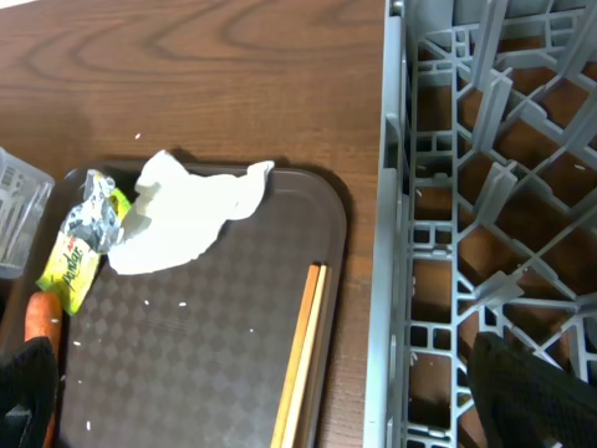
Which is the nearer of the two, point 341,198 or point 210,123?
point 341,198

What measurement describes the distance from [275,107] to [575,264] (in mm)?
249

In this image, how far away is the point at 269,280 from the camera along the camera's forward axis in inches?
12.30

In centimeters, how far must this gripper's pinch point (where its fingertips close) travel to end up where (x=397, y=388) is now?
14.4

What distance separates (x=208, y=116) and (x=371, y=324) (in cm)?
26.7

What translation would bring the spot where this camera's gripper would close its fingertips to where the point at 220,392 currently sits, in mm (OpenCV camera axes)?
(-50, 92, 203)

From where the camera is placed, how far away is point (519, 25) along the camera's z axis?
0.985ft

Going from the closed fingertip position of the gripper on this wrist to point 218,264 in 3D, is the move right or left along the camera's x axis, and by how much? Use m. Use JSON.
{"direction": "left", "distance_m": 0.058}

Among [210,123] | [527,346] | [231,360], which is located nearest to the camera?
[527,346]

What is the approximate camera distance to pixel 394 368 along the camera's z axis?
0.205 metres

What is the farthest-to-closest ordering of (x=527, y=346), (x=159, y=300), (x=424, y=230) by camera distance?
(x=159, y=300) → (x=424, y=230) → (x=527, y=346)

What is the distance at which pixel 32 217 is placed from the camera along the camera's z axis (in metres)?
0.377

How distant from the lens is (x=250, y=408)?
0.289 meters

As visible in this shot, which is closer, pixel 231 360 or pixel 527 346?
pixel 527 346

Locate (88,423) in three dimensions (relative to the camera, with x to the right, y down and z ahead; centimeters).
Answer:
(-17.3, 16.5, 31.8)

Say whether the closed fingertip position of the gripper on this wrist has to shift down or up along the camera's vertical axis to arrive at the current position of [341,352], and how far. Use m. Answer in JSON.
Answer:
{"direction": "down", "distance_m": 0.055}

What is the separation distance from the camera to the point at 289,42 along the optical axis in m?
0.376

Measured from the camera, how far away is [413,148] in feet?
0.961

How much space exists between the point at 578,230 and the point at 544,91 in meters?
0.096

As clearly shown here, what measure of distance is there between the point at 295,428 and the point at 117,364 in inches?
6.28

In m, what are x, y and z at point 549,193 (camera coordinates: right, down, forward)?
(0.154, -0.019, 0.261)

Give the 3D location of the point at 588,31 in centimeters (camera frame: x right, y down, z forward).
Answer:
(17.0, -11.3, 25.1)

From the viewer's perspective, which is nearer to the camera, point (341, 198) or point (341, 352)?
point (341, 352)

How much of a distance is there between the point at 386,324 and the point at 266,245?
149mm

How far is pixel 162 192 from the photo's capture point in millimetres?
338

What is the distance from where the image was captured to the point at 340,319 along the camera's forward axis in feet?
0.954

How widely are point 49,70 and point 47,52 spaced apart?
3.0cm
